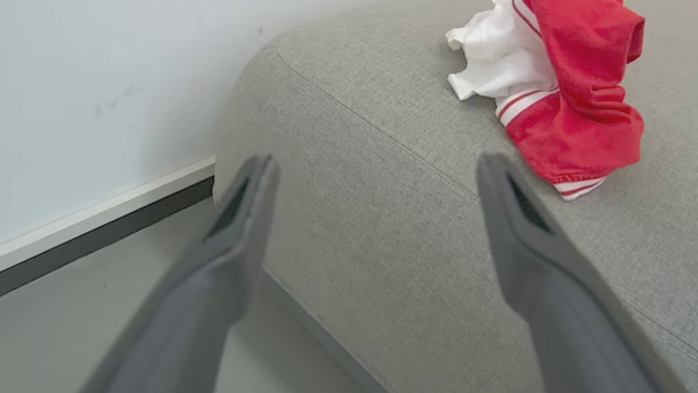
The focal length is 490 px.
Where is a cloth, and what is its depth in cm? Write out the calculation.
Pixel: (550, 46)
Edges: (507, 132), (628, 9)
Apparent span = √((628 - 507)² + (132 - 9)²) = 173 px
Real span ≈ 13.0 cm
Depth = focal length · real span / apparent span = 490 · 13.0 / 173 = 36.8 cm
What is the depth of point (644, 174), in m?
0.383
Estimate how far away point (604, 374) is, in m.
0.060
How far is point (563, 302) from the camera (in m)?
0.071
